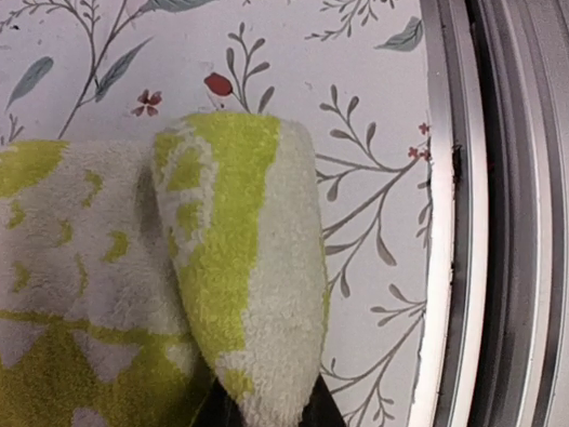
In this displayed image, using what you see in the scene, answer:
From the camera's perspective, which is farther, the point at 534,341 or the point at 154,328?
the point at 534,341

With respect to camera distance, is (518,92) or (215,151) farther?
(518,92)

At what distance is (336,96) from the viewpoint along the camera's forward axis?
0.12m

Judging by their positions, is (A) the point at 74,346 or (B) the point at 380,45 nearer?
(A) the point at 74,346

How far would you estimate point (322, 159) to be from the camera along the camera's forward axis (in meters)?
0.12

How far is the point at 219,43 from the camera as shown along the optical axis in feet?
0.40

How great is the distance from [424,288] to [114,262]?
0.10 metres

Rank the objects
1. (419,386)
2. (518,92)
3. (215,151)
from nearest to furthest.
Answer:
(215,151)
(419,386)
(518,92)

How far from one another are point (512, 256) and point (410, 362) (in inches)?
2.33

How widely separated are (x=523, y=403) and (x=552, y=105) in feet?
0.41

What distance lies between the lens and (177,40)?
0.12 m

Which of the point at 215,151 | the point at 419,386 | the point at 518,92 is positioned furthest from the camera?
the point at 518,92

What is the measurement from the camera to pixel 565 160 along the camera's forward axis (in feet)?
0.42

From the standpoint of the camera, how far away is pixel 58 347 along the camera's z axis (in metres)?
0.09

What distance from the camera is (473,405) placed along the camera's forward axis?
122 mm

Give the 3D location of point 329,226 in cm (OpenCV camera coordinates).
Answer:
(1.4, 0.4, 11.6)

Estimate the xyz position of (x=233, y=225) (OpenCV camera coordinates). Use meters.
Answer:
(-0.011, 0.002, 0.075)

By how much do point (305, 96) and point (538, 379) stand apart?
0.14 m

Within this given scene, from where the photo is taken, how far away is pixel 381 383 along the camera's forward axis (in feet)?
0.36

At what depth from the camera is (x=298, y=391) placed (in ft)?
0.24

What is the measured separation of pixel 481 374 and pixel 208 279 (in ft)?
0.40

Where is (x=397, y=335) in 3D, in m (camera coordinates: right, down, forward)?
(0.037, 0.040, 0.112)

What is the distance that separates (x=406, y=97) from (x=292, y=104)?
1.66 inches
